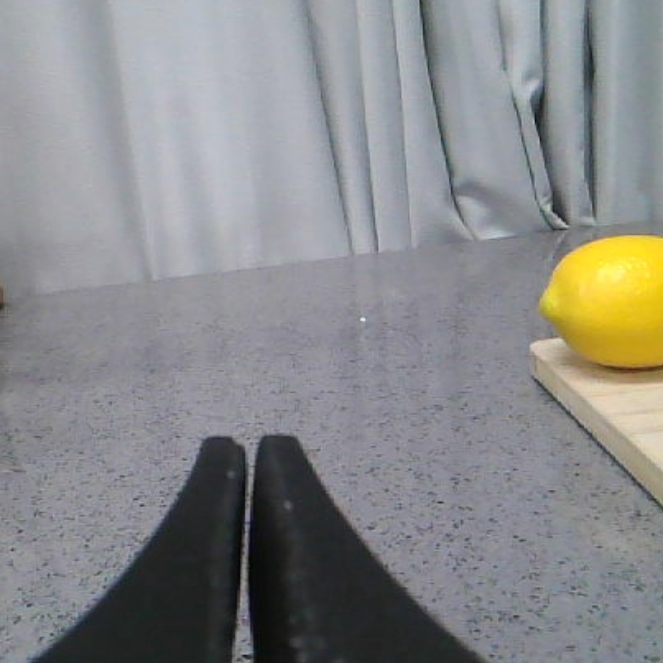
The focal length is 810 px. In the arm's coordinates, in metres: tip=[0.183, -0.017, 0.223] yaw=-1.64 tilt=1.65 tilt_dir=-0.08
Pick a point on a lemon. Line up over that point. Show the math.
Lemon: pixel (639, 300)
Going straight down, the gripper lands: below the picture
Gap right in the picture ≈ 0.169 m
Gap up in the picture ≈ 0.247 m
Picture right, in the arm's axes = (cos(yaw), sin(yaw)) = (cos(-1.64), sin(-1.64)) = (-0.069, -0.998)
Picture up, in the arm's axes = (-sin(yaw), cos(yaw)) = (0.998, -0.069)
Move = gap right × picture right + gap up × picture up = 0.169 × (-0.069, -0.998) + 0.247 × (0.998, -0.069) = (0.235, -0.186) m
New position = tip + move = (0.183, -0.017) + (0.235, -0.186) = (0.418, -0.203) m
Distance to move = √(0.235² + (-0.186)²) = 0.300 m
Lined up to begin with (within 0.02 m)? 0.300 ≥ 0.02, so no
